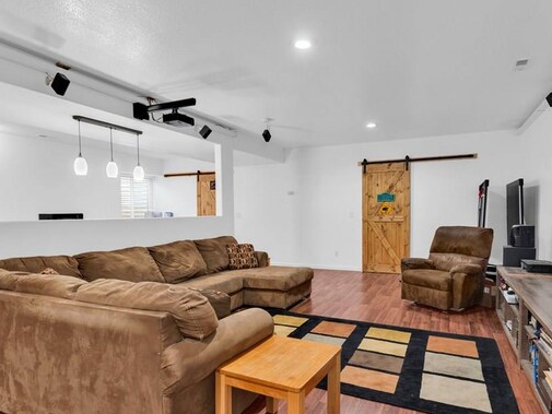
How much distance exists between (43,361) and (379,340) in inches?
104

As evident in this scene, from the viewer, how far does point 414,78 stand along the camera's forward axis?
3.30 m

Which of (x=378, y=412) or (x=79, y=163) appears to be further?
(x=79, y=163)

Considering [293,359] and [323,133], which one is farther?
[323,133]

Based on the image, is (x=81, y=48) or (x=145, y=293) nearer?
(x=145, y=293)

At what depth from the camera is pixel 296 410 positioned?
1501 mm

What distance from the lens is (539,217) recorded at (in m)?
4.13

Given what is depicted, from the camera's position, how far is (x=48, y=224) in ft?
10.8

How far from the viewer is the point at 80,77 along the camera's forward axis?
11.1 feet

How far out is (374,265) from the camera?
6.67 metres

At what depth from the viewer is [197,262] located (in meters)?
4.28

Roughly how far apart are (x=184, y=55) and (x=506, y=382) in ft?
11.9

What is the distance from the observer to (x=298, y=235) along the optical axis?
293 inches

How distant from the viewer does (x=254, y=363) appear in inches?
68.7

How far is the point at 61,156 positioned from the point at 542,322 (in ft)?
23.3

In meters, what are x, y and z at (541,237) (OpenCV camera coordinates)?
(3.39, 0.39, 4.08)

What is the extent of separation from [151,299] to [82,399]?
2.30ft

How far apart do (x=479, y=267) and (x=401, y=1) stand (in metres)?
3.33

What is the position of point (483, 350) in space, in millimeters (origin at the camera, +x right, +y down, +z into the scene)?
(1881, 1293, 2946)

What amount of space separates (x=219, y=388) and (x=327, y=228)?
221 inches

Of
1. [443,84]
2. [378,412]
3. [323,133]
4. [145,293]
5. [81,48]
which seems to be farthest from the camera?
[323,133]

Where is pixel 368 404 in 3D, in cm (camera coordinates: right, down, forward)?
(62, 131, 222)

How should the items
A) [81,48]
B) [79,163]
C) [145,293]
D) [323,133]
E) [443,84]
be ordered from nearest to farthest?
[145,293]
[81,48]
[443,84]
[79,163]
[323,133]
